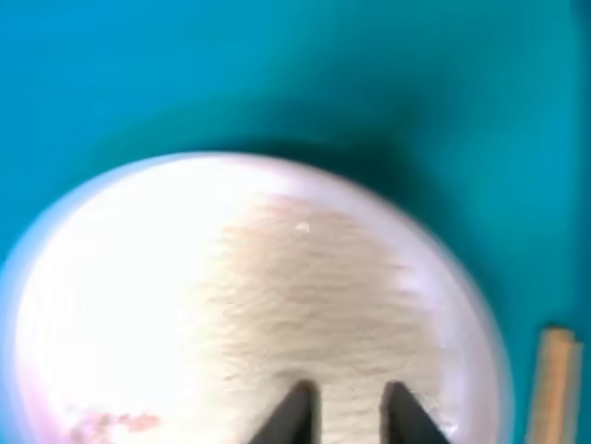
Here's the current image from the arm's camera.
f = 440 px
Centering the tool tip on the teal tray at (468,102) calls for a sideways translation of 4 centimeters to the right.
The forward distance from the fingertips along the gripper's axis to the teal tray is 9 centimeters.
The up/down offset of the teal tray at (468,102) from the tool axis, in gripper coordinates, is 5 centimeters up.
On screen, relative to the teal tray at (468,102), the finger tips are lower.
